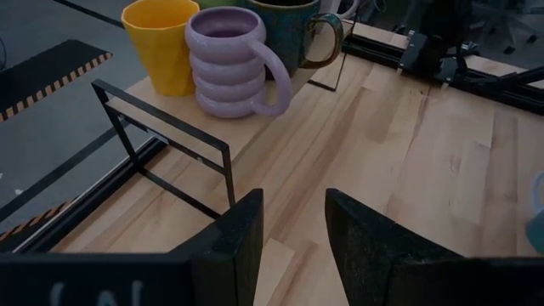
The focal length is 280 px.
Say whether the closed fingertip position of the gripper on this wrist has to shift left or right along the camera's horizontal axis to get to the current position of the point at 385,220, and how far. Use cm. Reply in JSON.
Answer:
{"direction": "right", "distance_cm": 2.1}

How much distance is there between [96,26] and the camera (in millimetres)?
2441

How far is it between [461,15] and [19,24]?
3.301 meters

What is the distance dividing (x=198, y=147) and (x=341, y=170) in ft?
0.882

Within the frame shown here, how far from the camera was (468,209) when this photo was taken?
1.454 ft

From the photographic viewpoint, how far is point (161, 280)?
3.6 centimetres

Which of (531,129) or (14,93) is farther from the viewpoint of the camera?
(14,93)

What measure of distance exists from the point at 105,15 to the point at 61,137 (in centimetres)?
158.8

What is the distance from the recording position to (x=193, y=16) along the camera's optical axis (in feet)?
0.930

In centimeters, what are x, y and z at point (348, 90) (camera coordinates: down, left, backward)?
(-15.0, -17.2, -63.0)

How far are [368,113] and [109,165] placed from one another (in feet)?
4.695

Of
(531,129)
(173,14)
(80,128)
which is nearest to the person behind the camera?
(173,14)

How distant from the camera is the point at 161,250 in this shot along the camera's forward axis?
1.261 feet

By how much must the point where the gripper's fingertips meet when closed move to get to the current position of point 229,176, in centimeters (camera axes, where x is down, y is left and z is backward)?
(0.4, 5.9, -20.0)

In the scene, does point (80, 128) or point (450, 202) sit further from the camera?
point (80, 128)

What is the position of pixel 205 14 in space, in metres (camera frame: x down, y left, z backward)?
(-0.151, 0.074, -0.294)

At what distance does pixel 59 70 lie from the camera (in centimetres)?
201.3

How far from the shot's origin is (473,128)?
0.563 metres

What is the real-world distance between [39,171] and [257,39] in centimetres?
171.9

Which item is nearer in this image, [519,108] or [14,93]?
[519,108]

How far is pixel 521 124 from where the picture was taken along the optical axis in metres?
0.577

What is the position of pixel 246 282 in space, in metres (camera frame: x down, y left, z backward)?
(0.033, 0.007, -0.072)

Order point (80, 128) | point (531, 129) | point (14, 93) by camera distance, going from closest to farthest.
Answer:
point (531, 129) → point (80, 128) → point (14, 93)

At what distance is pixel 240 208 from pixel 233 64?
228 millimetres

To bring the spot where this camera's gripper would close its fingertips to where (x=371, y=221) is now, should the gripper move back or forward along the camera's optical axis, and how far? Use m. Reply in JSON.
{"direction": "back", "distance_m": 0.034}

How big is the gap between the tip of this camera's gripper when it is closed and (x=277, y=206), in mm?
332

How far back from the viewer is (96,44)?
225.2cm
